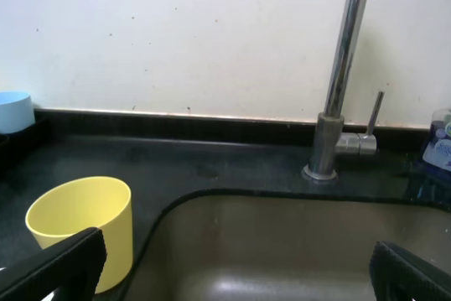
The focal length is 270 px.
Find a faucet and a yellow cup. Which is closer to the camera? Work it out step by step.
Faucet: pixel (333, 142), depth ≈ 37.2 cm
Yellow cup: pixel (89, 203), depth ≈ 25.3 cm
Comparison: 25.3 < 37.2
Answer: yellow cup
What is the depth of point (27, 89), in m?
0.473
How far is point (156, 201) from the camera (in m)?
0.340
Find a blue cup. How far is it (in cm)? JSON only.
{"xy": [5, 107], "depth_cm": 40.7}
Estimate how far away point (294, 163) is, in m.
0.425
